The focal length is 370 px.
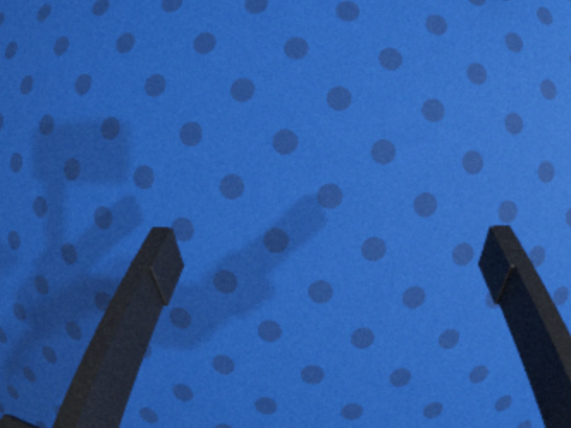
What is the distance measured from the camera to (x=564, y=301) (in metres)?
0.209

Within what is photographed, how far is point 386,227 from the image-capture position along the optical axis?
214 mm

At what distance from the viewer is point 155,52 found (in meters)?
0.214

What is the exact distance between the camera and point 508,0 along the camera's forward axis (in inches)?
7.58

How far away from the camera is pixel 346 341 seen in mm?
222

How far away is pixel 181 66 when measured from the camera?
0.700ft

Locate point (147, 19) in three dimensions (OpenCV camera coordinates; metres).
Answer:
(-0.096, -0.126, 0.212)

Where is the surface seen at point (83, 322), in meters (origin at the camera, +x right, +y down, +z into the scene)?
(-0.147, 0.080, 0.235)

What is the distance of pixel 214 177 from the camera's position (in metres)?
0.218

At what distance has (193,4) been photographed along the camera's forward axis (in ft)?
0.686

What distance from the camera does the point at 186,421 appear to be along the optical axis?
23.7 cm
